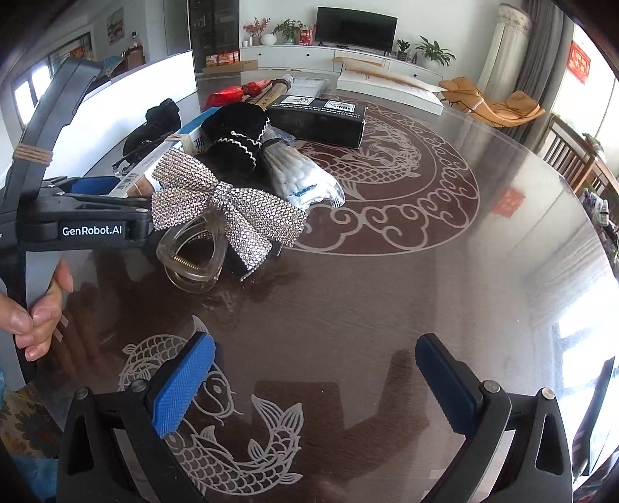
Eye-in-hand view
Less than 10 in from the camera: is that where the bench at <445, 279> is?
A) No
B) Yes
B) Yes

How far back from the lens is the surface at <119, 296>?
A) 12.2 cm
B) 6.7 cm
A) 12.2 cm

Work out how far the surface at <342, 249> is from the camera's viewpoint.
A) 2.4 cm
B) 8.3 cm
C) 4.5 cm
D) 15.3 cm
D) 15.3 cm

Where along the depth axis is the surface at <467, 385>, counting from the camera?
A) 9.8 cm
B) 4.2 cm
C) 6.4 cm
C) 6.4 cm

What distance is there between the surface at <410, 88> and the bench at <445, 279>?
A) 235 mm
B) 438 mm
B) 438 mm

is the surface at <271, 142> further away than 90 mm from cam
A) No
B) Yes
B) Yes

